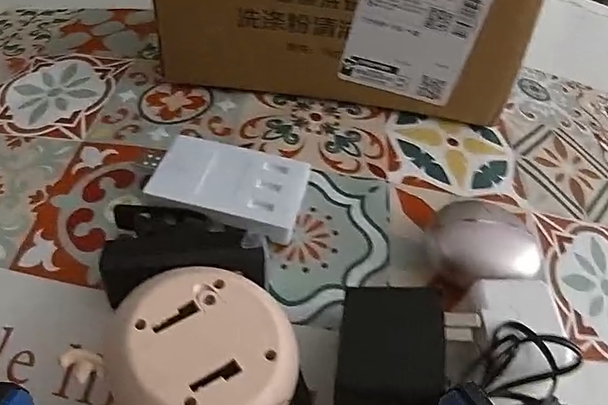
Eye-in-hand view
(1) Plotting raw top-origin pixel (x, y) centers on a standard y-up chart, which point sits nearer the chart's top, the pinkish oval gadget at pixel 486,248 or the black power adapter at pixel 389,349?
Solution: the black power adapter
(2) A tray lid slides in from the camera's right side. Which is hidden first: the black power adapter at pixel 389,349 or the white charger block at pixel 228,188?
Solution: the black power adapter
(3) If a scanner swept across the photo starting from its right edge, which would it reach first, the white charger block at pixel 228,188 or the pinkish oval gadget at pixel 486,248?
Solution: the pinkish oval gadget
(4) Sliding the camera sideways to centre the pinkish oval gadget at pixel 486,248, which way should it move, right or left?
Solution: right
